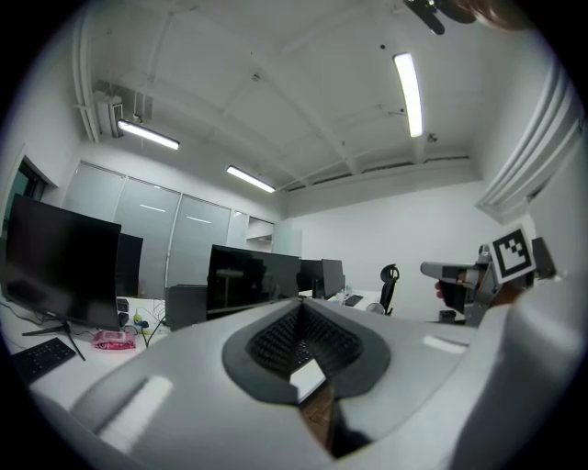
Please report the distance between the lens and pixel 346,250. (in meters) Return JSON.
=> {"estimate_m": 2.992}
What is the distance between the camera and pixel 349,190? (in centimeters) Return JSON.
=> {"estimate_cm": 325.7}
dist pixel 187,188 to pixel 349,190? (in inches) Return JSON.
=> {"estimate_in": 145.8}
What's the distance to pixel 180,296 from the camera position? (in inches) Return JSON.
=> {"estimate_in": 19.7}
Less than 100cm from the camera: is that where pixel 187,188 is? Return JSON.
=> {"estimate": false}
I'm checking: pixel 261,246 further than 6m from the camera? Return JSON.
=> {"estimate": false}
